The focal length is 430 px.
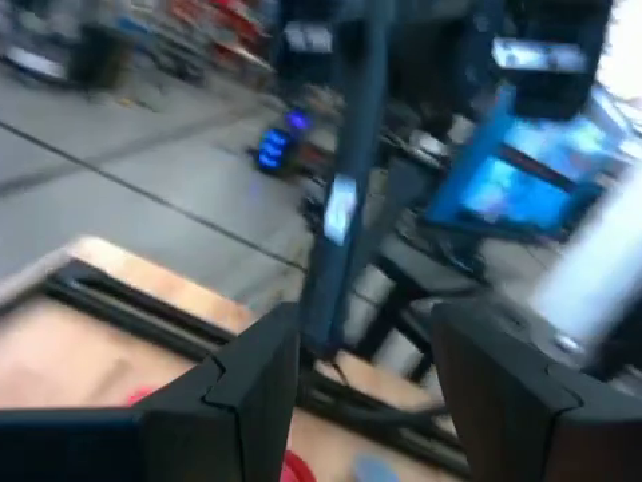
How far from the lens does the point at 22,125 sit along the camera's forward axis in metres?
2.846

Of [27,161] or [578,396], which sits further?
[27,161]

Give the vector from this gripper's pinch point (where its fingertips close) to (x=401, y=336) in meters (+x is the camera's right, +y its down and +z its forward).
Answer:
(0.172, 0.196, 0.867)

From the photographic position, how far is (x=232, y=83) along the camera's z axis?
5.508 metres

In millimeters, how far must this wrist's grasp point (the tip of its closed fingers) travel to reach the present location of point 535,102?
178

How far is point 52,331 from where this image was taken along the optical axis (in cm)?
54.7

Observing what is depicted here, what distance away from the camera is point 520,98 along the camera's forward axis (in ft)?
0.751

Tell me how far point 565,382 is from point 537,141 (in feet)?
3.265

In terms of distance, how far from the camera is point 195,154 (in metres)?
3.897

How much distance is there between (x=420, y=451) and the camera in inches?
25.07

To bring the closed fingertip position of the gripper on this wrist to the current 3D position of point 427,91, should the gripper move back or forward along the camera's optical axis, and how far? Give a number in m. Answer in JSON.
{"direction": "forward", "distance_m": 0.101}

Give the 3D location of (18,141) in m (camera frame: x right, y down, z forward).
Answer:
(-1.868, -0.614, 2.680)

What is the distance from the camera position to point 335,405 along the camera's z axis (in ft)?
2.072

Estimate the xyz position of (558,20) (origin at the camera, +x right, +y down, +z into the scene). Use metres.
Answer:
(0.120, -0.111, 0.215)

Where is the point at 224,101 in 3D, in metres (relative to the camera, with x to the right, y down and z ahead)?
(-1.227, -1.772, 5.520)

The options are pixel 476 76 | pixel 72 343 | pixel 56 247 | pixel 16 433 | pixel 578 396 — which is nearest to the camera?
pixel 16 433

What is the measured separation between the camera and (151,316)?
2.082 ft

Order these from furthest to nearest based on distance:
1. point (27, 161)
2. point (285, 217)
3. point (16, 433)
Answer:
point (285, 217) > point (27, 161) > point (16, 433)

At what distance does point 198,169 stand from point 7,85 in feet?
4.941

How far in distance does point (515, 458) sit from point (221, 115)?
5.380 m

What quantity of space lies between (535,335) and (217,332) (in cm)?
79.8

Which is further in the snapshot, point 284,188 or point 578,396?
point 284,188

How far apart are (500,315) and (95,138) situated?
312.3 cm

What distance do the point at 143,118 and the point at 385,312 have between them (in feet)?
12.281

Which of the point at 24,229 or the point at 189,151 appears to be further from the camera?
the point at 189,151

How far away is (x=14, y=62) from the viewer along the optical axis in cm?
347.7

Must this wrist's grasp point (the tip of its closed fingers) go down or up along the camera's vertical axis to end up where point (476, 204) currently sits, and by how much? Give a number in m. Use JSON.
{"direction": "up", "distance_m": 0.100}
